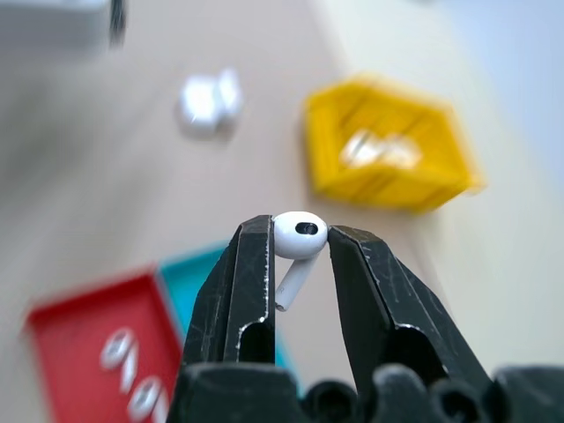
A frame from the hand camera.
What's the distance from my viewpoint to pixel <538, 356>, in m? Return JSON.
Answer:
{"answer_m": 0.394}
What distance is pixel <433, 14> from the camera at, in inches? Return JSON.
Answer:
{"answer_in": 30.4}
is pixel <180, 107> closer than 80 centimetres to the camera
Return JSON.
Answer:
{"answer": true}
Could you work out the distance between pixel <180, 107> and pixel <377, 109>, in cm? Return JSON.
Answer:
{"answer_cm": 21.9}
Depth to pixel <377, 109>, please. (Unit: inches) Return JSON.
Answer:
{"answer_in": 15.8}
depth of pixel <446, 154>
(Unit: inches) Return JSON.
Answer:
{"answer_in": 15.3}
